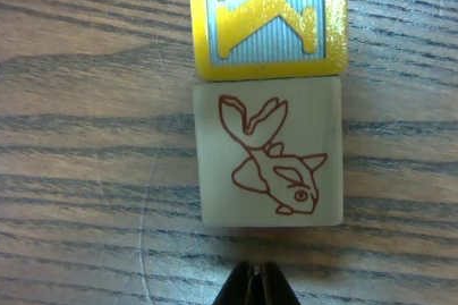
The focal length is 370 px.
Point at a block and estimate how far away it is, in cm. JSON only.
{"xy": [266, 120], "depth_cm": 7.3}
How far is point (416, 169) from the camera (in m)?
0.102
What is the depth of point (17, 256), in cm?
12.0
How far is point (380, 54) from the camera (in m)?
0.099
